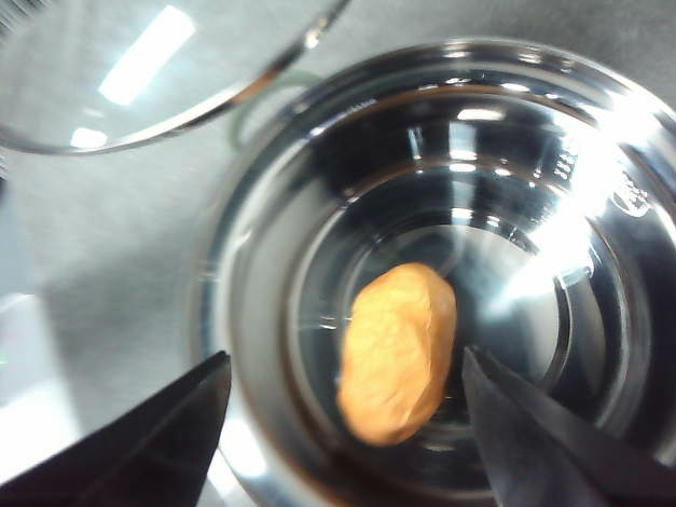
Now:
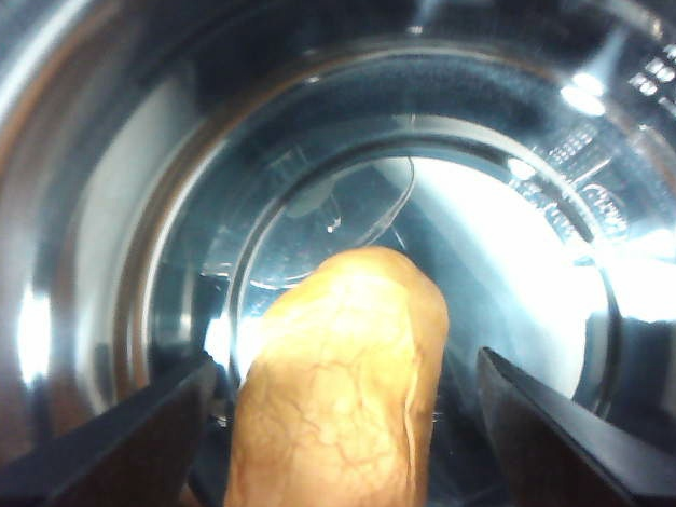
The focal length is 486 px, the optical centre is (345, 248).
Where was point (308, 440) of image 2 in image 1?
[379, 340]
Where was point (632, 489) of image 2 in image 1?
on the gripper
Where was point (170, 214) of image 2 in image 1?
[311, 250]
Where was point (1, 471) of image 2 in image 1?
on the gripper
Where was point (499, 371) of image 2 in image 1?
on the gripper
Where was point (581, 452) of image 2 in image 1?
on the gripper
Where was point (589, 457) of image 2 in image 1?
on the gripper
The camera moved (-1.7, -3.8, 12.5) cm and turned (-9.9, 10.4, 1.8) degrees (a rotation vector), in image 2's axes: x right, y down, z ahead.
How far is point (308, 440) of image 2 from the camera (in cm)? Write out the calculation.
Same point in image 1: (379, 340)
Lens distortion: small
Corrected for the turn = (379, 340) rotated by (9.9, -10.4, -1.8) degrees = (292, 255)
Parallax in y = 255 - 440 = -185 px
Pixels from centre = 255 - 248 = 7 px
Depth = (focal length * move down - pixels from centre * move ahead) / parallax = (486 * (-3.8) - 7 * 12.5) / (-185) = (-1846.8 - 87.5) / (-185) = -1934.3 / (-185) = 10.5 cm
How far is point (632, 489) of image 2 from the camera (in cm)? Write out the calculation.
Same point in image 1: it moves with the camera, so can't triangulate
Estimated depth ≈ 6.9 cm
